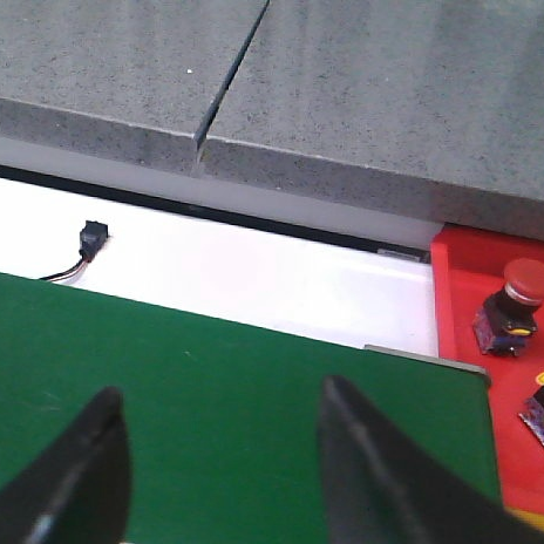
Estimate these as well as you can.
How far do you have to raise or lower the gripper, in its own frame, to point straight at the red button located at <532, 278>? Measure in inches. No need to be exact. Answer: You'd move 3 inches down.
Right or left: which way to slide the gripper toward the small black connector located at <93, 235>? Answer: The small black connector located at <93, 235>? left.
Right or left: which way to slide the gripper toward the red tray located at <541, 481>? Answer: The red tray? right.
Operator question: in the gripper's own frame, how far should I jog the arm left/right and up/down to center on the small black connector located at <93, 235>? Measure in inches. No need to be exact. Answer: Move 5 inches left and 3 inches down.
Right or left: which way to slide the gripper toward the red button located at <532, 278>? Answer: The red button located at <532, 278>? right.
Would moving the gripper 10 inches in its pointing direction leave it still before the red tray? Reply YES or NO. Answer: NO
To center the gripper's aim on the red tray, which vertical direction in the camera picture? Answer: Move down in the image.
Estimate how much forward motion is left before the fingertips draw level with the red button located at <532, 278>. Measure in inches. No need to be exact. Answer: Approximately 11 inches.
